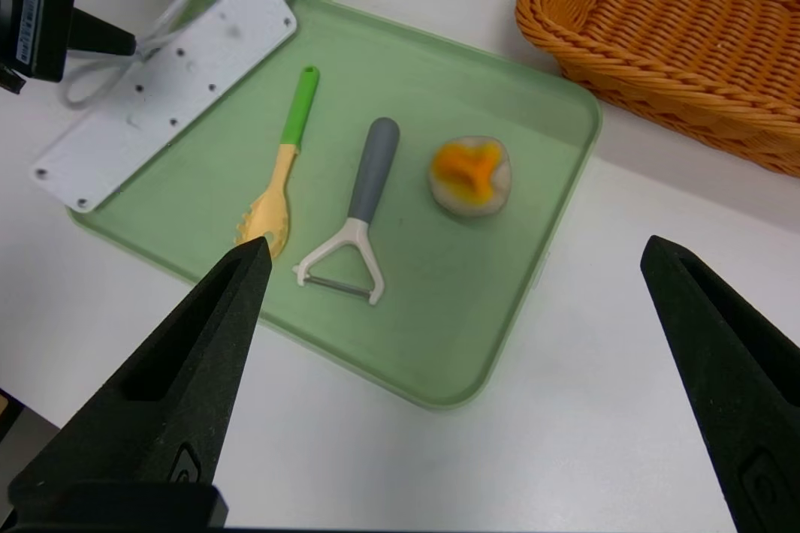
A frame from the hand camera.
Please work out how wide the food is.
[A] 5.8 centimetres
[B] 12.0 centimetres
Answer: A
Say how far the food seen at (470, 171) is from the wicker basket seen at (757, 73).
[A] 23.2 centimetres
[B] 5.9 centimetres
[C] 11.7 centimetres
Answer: A
